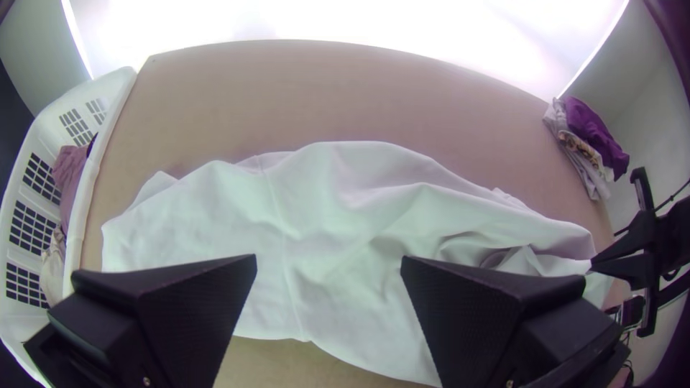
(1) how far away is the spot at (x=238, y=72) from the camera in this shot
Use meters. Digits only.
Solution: 0.326
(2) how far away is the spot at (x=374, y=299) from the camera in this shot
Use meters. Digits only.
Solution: 0.206
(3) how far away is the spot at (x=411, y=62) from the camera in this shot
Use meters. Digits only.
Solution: 0.408
